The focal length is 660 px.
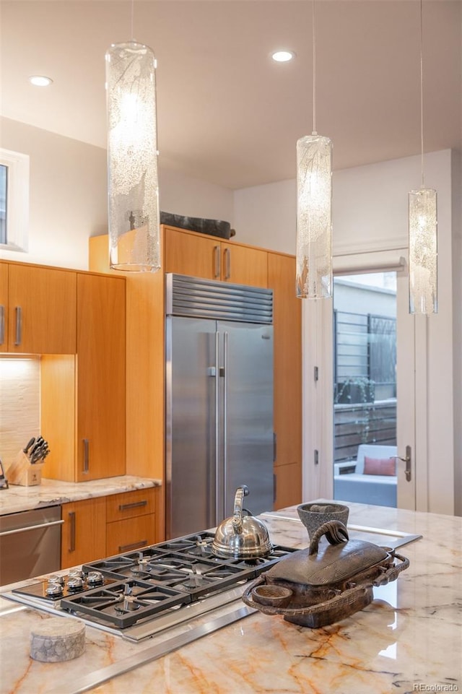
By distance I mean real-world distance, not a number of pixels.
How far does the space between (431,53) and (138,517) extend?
104 inches

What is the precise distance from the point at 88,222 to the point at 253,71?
146 centimetres

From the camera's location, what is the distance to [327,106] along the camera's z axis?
3451 millimetres

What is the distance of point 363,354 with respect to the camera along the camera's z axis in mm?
4551

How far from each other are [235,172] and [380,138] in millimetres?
1133

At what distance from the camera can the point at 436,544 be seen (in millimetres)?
2174

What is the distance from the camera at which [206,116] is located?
142 inches

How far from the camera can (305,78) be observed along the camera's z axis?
123 inches

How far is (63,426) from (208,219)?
173 centimetres

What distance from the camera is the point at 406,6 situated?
8.20 feet

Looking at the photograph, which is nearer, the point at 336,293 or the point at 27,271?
the point at 27,271

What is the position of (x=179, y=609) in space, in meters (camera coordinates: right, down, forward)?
(-0.12, 0.59, 1.49)

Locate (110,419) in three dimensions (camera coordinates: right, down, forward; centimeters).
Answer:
(-67, 41, 369)

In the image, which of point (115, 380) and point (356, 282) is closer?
point (115, 380)

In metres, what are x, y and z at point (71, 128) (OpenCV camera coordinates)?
(-0.91, -1.24, 3.77)

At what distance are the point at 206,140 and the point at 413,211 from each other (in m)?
2.14

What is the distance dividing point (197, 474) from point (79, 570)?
6.40ft

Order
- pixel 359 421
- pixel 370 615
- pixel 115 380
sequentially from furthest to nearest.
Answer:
pixel 359 421 → pixel 115 380 → pixel 370 615

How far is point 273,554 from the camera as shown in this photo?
1910 millimetres

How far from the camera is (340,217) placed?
458 centimetres

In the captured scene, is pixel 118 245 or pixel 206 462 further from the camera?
pixel 206 462

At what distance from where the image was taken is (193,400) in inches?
145

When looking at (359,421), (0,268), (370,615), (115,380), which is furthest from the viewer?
(359,421)
